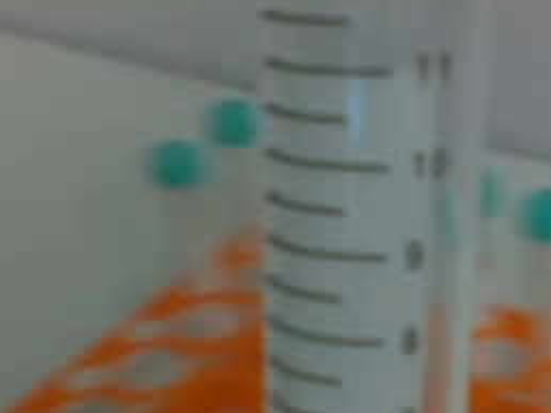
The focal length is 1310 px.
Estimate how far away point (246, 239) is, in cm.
53.0
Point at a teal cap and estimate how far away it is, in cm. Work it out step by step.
Pixel: (175, 164)
Opposite edges: (147, 164), (205, 164)
Size in the image = 205 − 147 = 58 px
Actual size ≈ 2.2 cm
Distance from the camera = focal length × actual size / size in the image = 1310 × 2.2 / 58 = 49.7 cm
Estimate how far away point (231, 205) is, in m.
0.52
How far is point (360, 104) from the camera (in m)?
0.09
